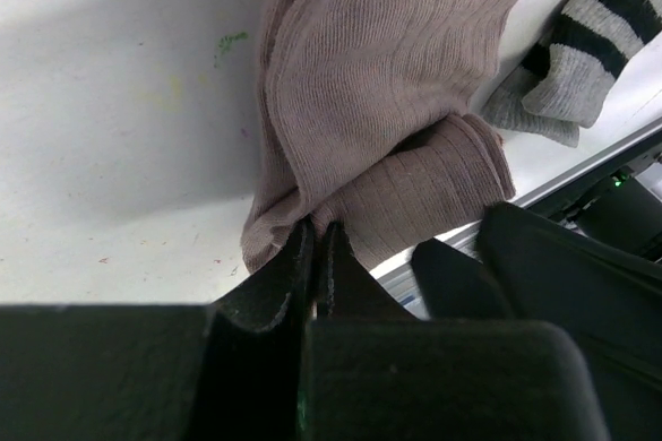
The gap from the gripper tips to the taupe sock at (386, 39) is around 6.7 cm.
